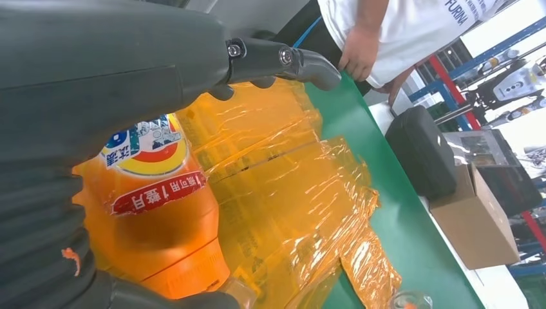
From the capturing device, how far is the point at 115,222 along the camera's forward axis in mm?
167

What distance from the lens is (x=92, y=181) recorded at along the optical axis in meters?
0.17

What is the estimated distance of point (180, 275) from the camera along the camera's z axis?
0.560 ft

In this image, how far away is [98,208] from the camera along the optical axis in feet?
0.56

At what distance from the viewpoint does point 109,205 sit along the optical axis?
0.550 ft

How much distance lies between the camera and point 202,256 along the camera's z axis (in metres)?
0.18

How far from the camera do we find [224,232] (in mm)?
277

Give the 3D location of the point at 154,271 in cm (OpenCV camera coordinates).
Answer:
(-7.3, 7.0, 16.7)

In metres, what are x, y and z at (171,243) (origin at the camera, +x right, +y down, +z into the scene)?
(-0.063, 0.053, 0.171)

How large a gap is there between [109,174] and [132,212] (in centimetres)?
2.9

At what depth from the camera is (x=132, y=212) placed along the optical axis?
0.17 m

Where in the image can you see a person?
[386, 32]
